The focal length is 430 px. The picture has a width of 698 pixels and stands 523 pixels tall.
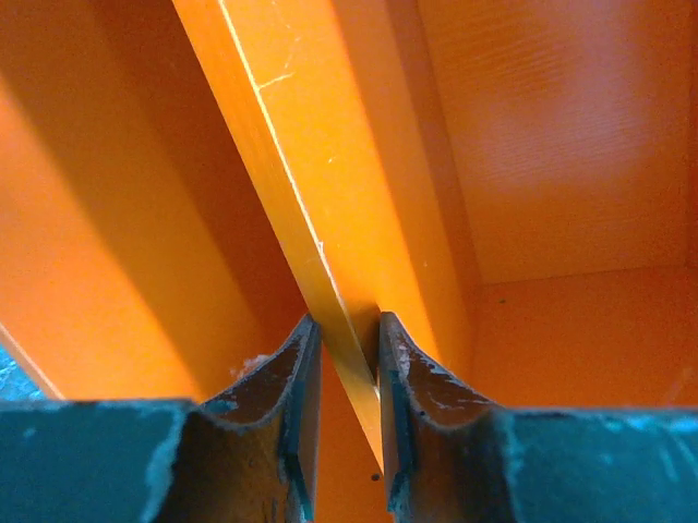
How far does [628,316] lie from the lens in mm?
279

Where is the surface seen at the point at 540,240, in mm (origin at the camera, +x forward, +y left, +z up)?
(324, -141, 16)

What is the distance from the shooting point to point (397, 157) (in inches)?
7.81

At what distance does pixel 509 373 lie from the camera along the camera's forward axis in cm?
27.1

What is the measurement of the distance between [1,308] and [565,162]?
0.339 meters

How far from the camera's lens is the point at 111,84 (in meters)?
0.243

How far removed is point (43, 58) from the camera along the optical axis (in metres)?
0.214

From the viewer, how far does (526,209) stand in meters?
0.317

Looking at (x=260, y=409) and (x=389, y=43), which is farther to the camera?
(x=389, y=43)

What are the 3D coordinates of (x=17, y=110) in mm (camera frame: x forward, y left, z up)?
(204, 164, 73)

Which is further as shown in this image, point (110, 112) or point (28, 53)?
point (110, 112)

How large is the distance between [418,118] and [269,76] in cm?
14.9

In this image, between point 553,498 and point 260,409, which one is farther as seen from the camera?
point 260,409

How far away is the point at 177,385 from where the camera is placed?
27.4 cm

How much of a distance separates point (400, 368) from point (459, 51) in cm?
25.3

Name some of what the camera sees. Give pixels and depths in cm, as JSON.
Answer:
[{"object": "inner shelf", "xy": [316, 245], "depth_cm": 11.7}]

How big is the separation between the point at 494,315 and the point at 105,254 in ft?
0.863

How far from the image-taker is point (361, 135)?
0.161m
